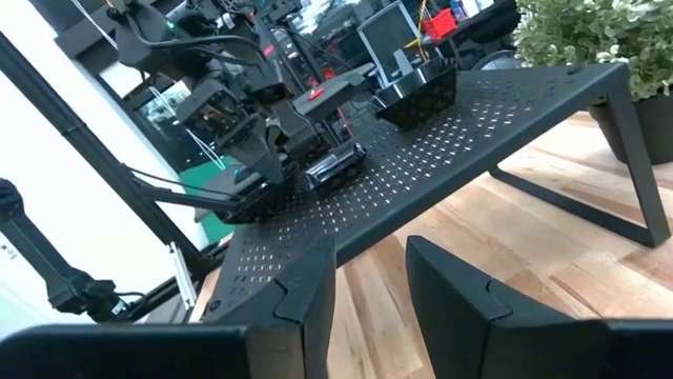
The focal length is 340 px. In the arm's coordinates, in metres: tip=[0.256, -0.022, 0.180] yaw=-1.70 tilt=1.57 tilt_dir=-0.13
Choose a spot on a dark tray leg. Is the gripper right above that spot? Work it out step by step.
Dark tray leg: at (650, 236)
Where the gripper would land: below the image
Error right in the image ≈ 0.154 m
Error up in the image ≈ 0.139 m
Image right, in the arm's axes = (cos(yaw), sin(yaw)) = (cos(-1.70), sin(-1.70)) = (-0.129, -0.992)
Image up, in the arm's axes = (-sin(yaw), cos(yaw)) = (0.992, -0.129)
Move = error right · image right + error up · image up = 0.154 · (-0.129, -0.992) + 0.139 · (0.992, -0.129) = (0.118, -0.171) m
Goal = tip + move = (0.256, -0.022) + (0.118, -0.171) = (0.374, -0.193) m
Length of the move = √(0.118² + (-0.171)²) = 0.208 m
Lined up (within 0.02 m)? 0.208 ≥ 0.02, so no
